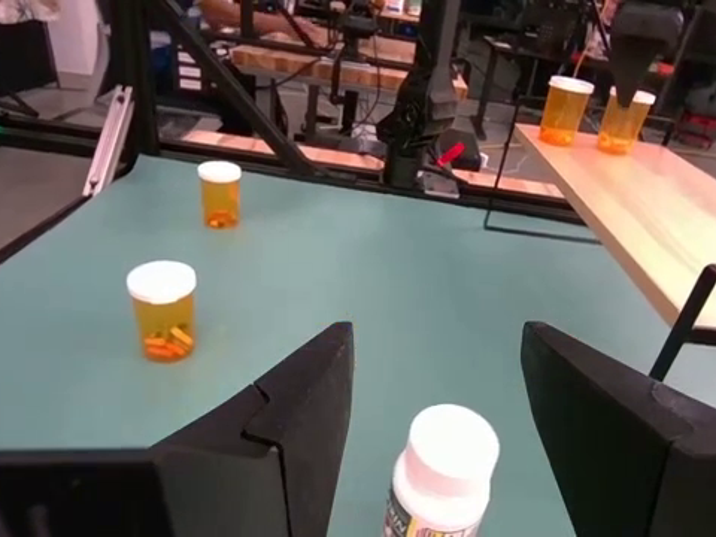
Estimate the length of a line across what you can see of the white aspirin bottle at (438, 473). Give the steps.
True size ≈ 4.8 cm
Endpoints: (395, 465), (489, 484)
Apparent size = √((489 - 395)² + (484 - 465)²) = 96 px
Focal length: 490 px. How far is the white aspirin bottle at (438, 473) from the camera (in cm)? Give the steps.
Distance from the camera = focal length · true size / apparent size = 490 · 4.8 / 96 = 24.5 cm
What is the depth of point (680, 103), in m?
3.931
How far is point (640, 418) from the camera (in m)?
0.067
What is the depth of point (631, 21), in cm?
41.9
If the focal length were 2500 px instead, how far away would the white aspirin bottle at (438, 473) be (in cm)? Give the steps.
Distance from the camera = focal length · true size / apparent size = 2500 · 4.8 / 96 = 125.0 cm
